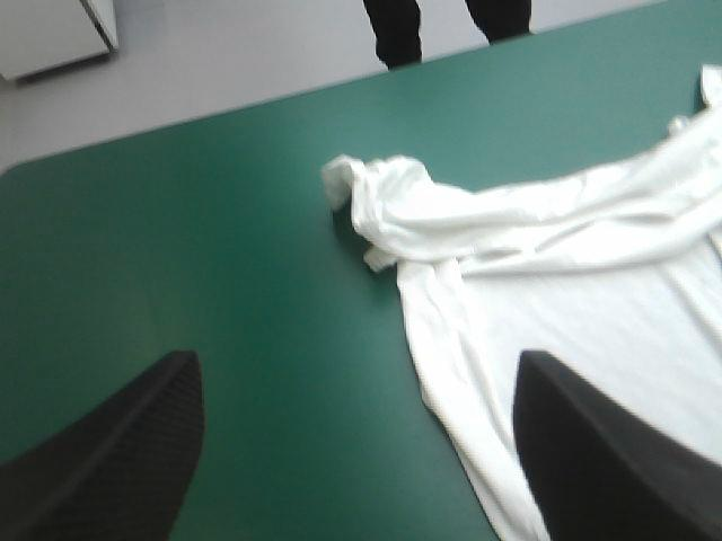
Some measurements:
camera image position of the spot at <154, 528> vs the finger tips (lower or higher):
Lower.
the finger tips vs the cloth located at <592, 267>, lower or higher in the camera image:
Lower.
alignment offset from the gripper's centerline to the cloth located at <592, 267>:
Right: 21.8 cm, down: 13.2 cm.
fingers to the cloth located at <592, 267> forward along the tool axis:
37.0 cm.
